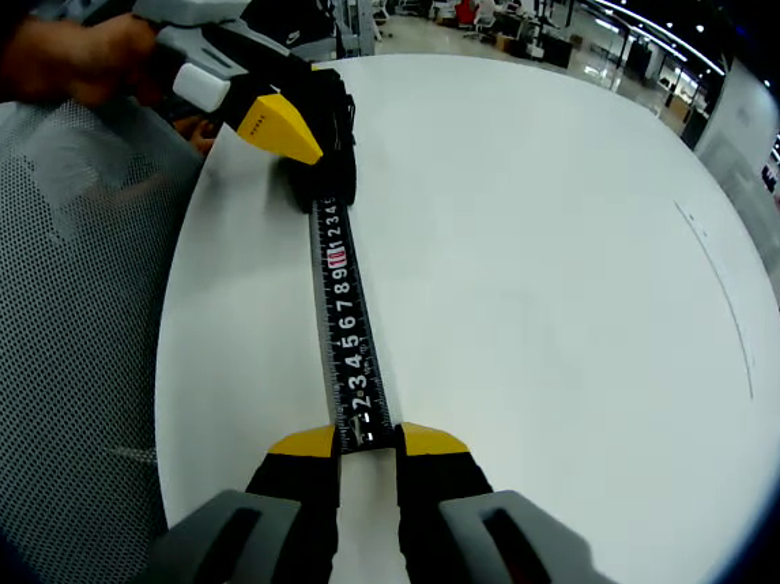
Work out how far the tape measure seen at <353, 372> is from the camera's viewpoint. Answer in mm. around 125 mm
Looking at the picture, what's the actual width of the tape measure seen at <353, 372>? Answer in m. around 0.024 m
